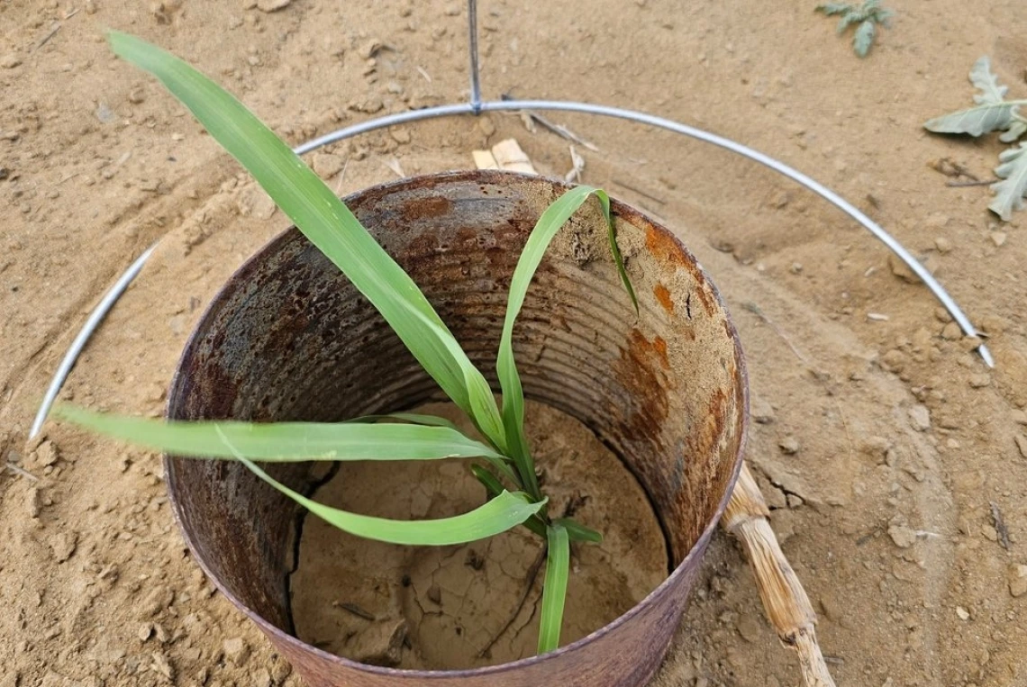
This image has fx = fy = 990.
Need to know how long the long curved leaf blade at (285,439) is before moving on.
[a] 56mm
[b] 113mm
[b] 113mm
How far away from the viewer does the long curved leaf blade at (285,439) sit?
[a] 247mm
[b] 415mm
[a] 247mm
